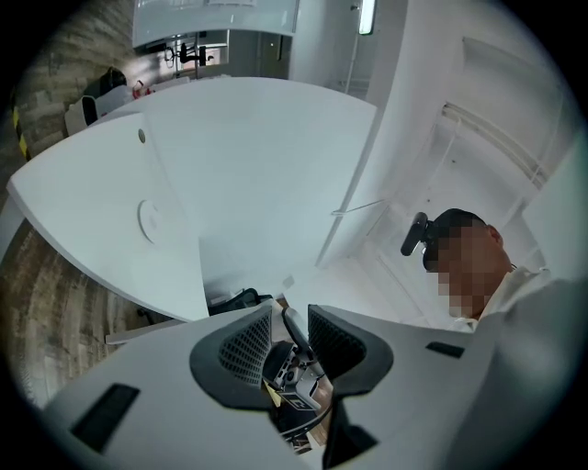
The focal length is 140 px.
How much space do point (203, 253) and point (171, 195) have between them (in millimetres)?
635

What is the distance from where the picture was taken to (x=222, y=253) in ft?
3.987

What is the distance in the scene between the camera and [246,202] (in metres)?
0.958

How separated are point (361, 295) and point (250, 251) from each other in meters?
2.374

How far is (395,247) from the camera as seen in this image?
2.147 metres

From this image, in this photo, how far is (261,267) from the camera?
1.718m

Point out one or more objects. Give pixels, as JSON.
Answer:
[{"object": "plate", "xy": [150, 220]}]

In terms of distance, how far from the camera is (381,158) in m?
1.181

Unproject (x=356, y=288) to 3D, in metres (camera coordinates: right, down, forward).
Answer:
(1.293, 1.098, 2.573)

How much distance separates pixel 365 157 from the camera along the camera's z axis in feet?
3.626

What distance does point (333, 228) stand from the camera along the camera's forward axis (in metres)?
1.818

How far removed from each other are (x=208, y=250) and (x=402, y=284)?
3067mm

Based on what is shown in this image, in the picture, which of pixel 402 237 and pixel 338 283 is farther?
pixel 338 283

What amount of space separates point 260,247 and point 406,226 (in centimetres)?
220.9

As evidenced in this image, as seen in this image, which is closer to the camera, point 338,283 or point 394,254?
point 394,254

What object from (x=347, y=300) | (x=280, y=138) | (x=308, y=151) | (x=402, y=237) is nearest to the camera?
(x=280, y=138)

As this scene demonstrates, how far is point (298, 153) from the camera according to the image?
0.856 metres

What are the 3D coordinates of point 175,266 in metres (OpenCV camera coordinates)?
(-0.509, 0.138, 0.487)
